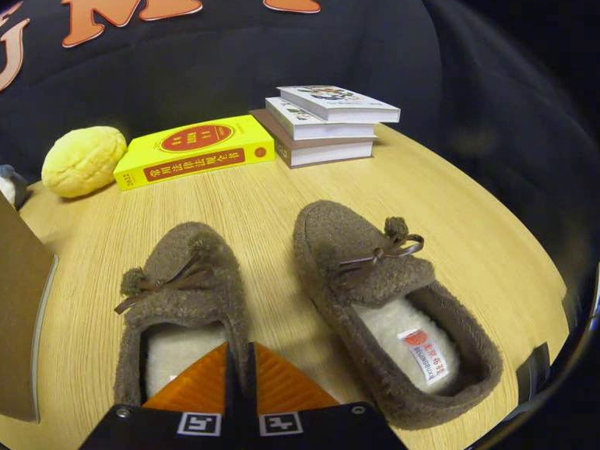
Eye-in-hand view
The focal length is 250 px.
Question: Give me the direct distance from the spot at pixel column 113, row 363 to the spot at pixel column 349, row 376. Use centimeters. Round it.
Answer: 19

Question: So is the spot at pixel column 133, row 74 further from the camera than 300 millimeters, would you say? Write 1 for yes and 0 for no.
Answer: 1

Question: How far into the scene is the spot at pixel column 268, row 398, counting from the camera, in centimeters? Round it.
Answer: 8

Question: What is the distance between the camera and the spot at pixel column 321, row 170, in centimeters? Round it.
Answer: 38

